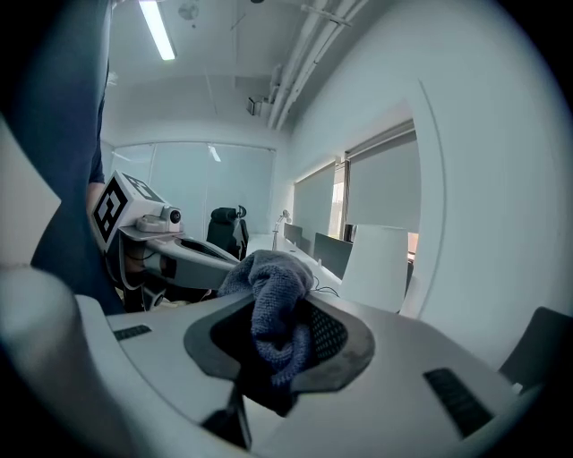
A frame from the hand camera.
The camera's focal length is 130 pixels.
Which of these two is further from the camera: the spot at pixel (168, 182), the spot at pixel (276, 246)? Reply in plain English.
The more distant is the spot at pixel (168, 182).
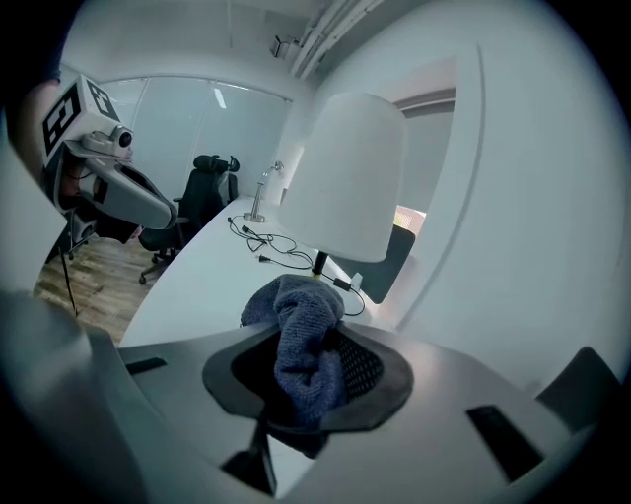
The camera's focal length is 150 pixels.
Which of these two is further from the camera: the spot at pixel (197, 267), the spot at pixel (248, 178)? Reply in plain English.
The more distant is the spot at pixel (248, 178).
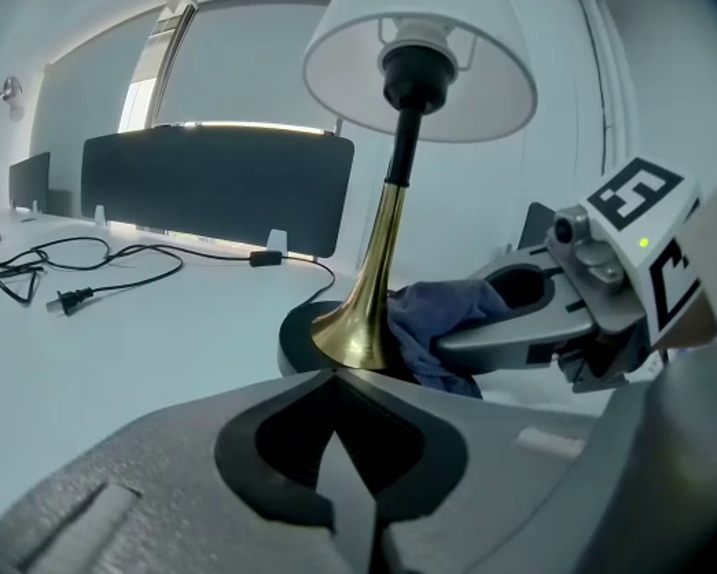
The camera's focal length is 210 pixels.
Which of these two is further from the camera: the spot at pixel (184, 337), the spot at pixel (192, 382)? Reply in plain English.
The more distant is the spot at pixel (184, 337).
